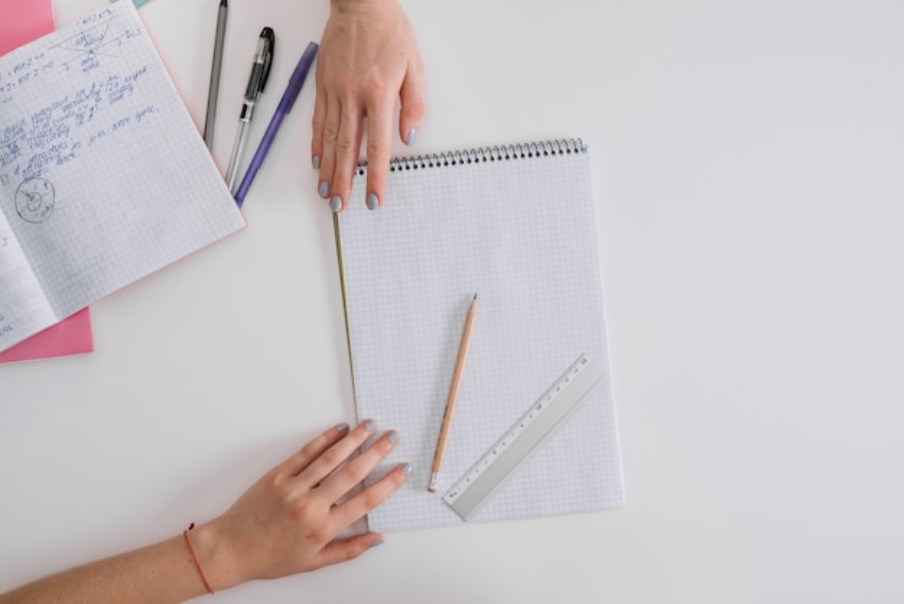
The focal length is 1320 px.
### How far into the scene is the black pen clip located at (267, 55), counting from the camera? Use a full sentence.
Seen from the camera, the black pen clip located at (267, 55) lies at a depth of 106.3 cm.

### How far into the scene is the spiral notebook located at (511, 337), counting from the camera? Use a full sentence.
Seen from the camera, the spiral notebook located at (511, 337) lies at a depth of 105.9 cm.

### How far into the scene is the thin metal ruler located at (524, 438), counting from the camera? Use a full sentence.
Seen from the camera, the thin metal ruler located at (524, 438) lies at a depth of 105.7 cm.

